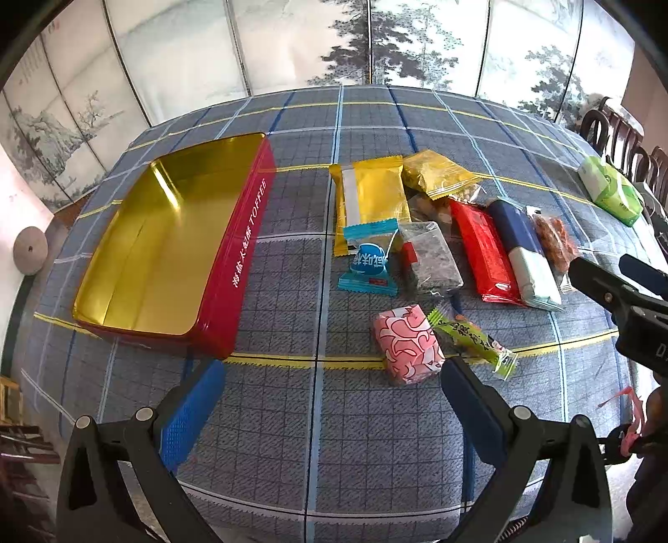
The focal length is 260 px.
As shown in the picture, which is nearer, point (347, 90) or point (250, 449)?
point (250, 449)

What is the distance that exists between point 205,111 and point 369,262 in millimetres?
577

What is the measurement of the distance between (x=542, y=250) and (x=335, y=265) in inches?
7.95

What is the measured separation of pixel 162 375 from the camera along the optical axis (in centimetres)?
16.9

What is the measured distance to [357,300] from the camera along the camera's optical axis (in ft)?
0.633

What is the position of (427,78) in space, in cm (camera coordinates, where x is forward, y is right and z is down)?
(73.3, 37.9, -82.0)

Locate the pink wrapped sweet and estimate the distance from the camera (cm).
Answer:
(407, 342), 14.9 cm

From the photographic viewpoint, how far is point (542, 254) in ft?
0.596

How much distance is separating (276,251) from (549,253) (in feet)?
0.885

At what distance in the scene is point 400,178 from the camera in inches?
8.63

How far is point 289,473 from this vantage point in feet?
0.431

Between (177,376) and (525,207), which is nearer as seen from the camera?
(177,376)

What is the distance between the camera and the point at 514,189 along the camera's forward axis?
251 millimetres

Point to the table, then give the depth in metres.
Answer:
[375,117], 0.346 metres

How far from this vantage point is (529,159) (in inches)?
11.39

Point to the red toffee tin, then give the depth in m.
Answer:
[166,255], 0.233 m

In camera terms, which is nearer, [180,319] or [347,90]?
[180,319]

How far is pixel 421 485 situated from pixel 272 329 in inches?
6.01

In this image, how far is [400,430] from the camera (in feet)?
0.460

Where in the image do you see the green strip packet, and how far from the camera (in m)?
(471,341), 0.153 m

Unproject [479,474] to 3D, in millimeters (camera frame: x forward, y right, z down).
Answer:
(115, 98, 127)
